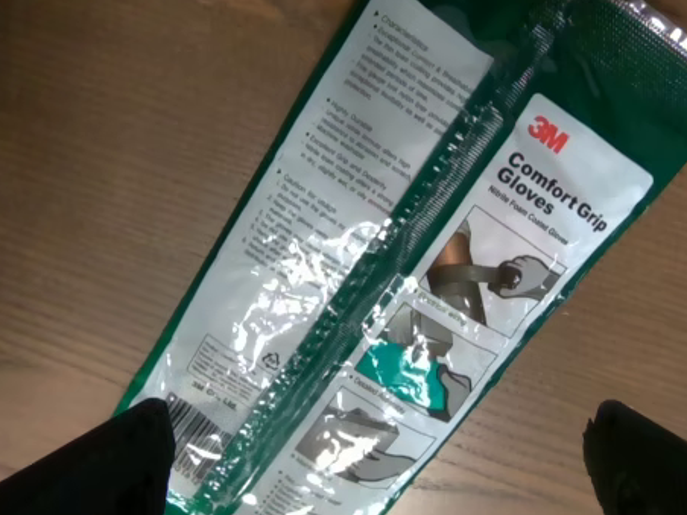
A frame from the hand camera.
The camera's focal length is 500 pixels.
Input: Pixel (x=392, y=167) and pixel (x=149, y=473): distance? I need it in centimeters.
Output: The direct distance between pixel (x=392, y=167) and pixel (x=149, y=473) works out to 13.0 centimetres.
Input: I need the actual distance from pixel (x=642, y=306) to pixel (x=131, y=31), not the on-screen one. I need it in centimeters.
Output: The segment joining pixel (x=642, y=306) and pixel (x=131, y=31) has a length of 23.8 centimetres.
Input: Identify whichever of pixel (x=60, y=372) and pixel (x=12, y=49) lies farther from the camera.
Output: In this photo, of pixel (x=60, y=372) and pixel (x=12, y=49), the more distant one is pixel (x=60, y=372).
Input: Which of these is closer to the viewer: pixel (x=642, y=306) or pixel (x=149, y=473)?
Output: Of pixel (x=642, y=306) and pixel (x=149, y=473), the one in front from the camera's view is pixel (x=149, y=473).
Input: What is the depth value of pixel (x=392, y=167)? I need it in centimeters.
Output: Looking through the camera, pixel (x=392, y=167) is about 18.5 centimetres away.
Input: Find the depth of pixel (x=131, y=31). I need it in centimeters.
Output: Seen from the camera, pixel (x=131, y=31) lies at a depth of 19.5 centimetres.
